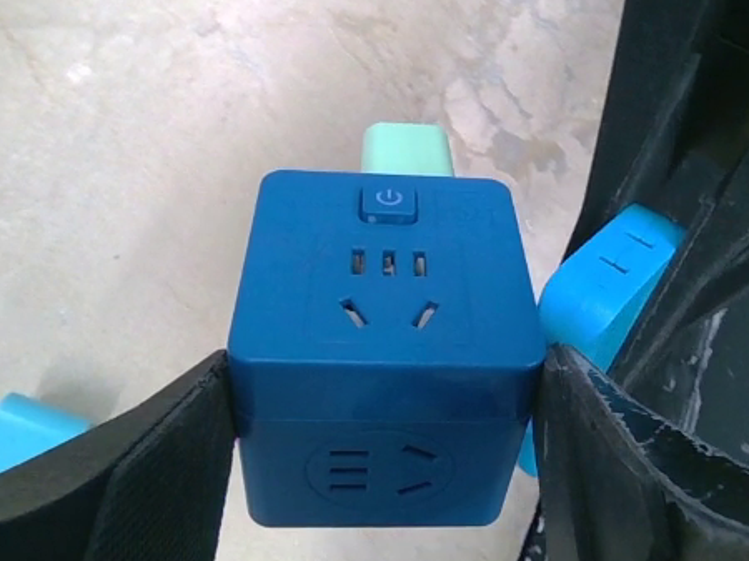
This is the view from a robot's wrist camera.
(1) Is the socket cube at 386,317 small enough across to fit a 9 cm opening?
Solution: yes
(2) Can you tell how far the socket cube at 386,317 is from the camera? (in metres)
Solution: about 0.135 m
